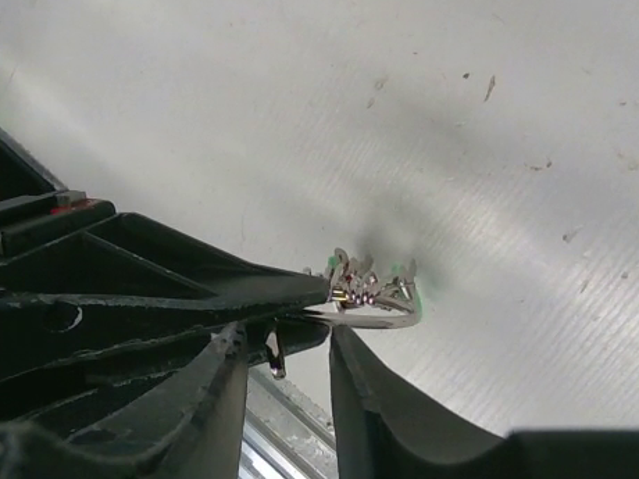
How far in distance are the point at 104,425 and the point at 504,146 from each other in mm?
300

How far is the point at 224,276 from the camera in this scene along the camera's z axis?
0.177 m

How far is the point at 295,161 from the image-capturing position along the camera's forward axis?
0.377m

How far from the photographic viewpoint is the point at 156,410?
0.272 feet

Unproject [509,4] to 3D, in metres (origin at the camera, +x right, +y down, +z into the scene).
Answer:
(0.110, -0.137, 0.327)

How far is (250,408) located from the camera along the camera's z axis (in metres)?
0.394

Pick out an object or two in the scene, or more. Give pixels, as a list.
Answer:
- keyring (374, 296)
- ring (393, 321)

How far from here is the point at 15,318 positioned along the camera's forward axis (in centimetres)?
12.2

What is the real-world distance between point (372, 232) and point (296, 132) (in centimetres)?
8.8

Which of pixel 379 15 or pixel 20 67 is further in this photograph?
pixel 20 67

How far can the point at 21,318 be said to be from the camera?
12.3 cm

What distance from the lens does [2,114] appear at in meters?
0.483

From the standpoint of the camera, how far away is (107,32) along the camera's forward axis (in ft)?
1.432

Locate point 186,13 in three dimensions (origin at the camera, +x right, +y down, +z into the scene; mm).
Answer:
(-100, -169, 408)

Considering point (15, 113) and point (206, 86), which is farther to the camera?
point (15, 113)

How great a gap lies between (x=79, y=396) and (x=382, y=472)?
10.5cm

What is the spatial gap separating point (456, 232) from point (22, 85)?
15.57 inches
